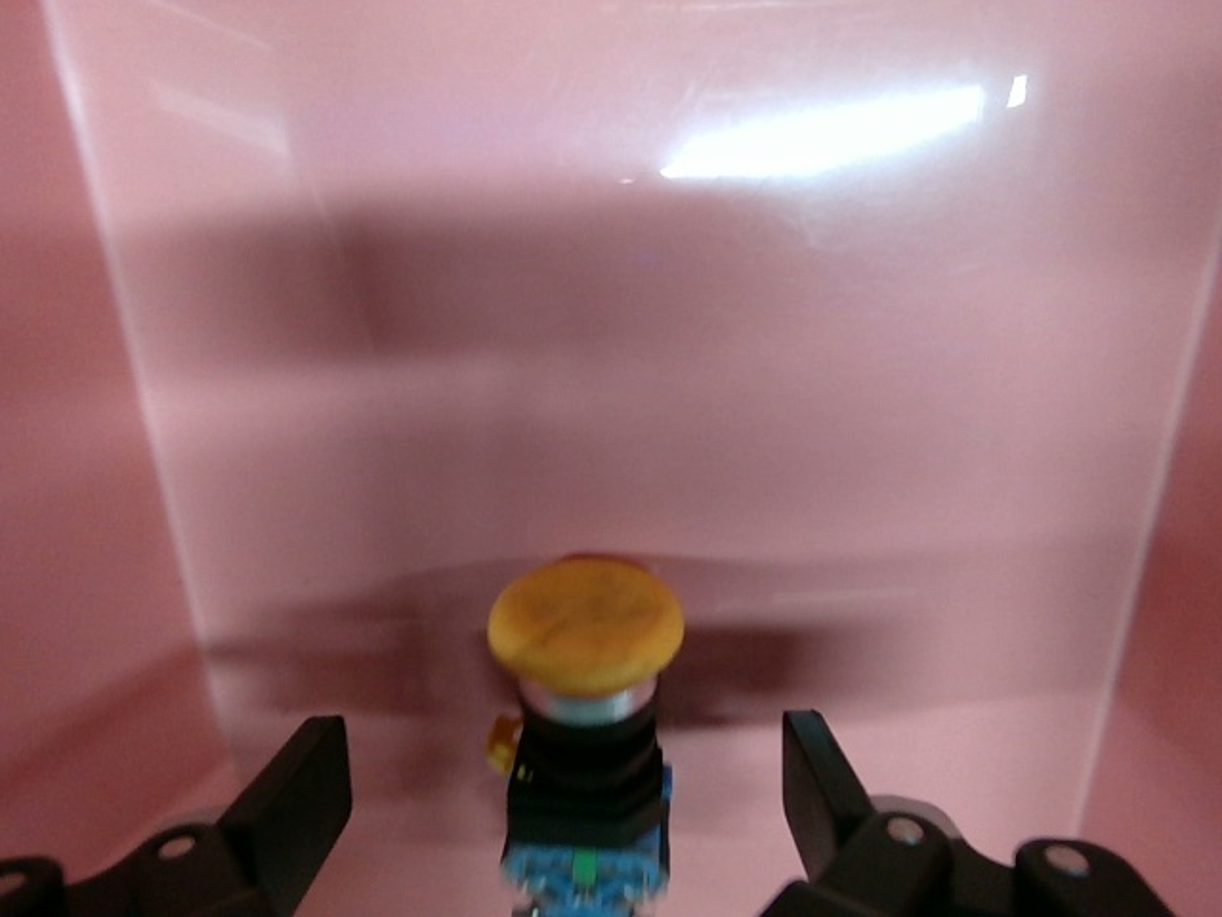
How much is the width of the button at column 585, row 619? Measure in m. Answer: 0.04 m.
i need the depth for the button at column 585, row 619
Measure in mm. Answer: 161 mm.
